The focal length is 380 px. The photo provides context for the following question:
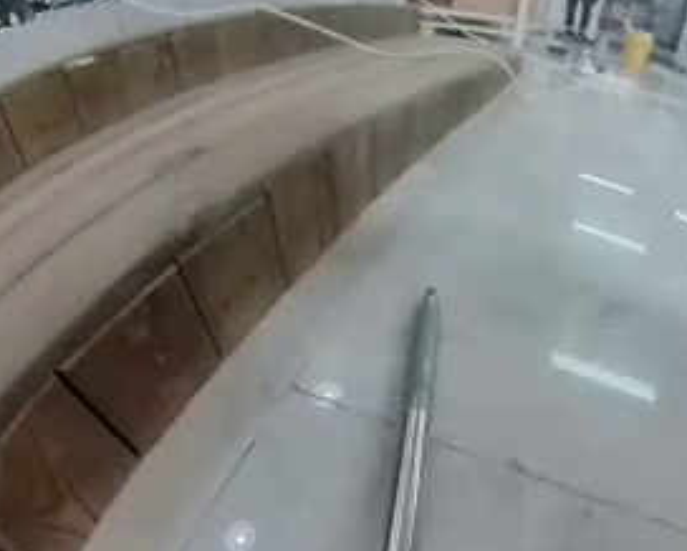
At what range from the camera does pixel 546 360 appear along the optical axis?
0.25m

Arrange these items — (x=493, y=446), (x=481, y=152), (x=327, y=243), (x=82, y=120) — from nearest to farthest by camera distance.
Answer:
(x=493, y=446) < (x=327, y=243) < (x=82, y=120) < (x=481, y=152)

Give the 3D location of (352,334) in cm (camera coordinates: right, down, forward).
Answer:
(0.6, 4.2, 27.6)

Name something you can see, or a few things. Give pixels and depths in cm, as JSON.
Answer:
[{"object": "handle", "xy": [407, 435], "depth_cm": 20.2}]

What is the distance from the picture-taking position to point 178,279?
0.21m

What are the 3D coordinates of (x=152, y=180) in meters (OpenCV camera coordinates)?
(-0.140, -0.076, 0.289)

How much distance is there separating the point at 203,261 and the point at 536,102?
94.5cm

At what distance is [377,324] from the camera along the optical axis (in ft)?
0.93

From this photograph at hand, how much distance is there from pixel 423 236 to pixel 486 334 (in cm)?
13.8

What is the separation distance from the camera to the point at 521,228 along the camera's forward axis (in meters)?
0.39

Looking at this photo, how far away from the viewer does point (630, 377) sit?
22.9 centimetres

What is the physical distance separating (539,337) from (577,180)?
13.92 inches

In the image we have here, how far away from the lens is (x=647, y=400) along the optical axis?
0.21m

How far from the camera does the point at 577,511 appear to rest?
0.16 m

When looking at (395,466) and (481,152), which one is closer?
(395,466)

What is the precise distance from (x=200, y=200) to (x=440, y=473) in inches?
8.82

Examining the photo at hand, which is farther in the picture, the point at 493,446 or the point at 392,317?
the point at 392,317

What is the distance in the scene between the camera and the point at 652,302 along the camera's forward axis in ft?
0.98
